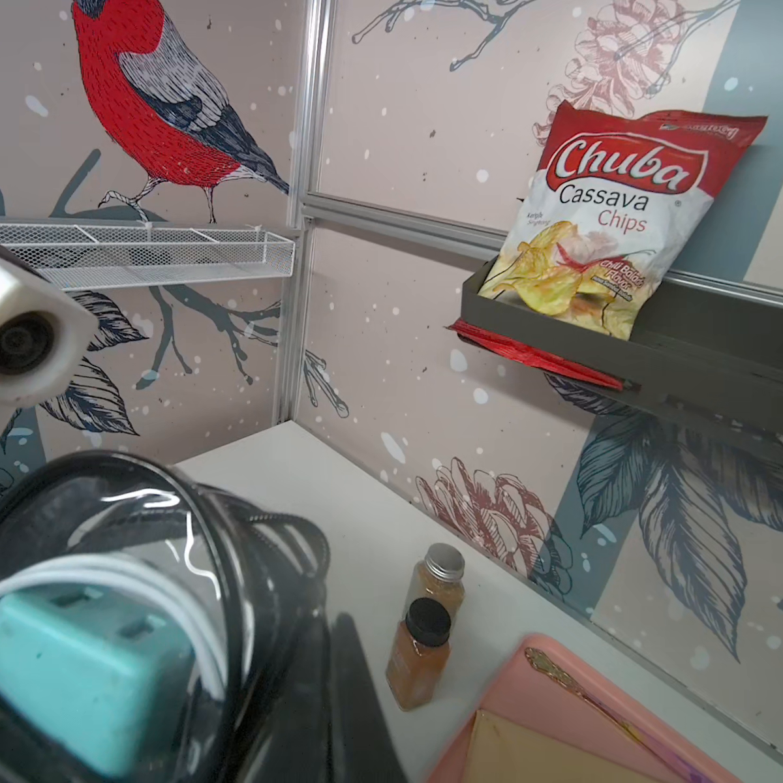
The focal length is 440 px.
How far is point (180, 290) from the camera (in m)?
0.723
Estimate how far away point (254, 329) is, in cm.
85.7
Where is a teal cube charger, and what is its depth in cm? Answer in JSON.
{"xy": [86, 659], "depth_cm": 8.3}
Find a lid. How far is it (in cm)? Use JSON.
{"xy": [425, 615], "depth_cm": 43.6}
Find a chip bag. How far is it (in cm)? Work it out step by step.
Position in the image: (629, 181)
Opposite edges: (572, 323), (663, 111)
Apparent size = sqrt((663 - 572)^2 + (323 - 111)^2) = 231 px
Physical size ≈ 22.0 cm
Depth = focal length * physical size / apparent size = 440 * 22.0 / 231 = 41.9 cm
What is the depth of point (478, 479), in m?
0.703
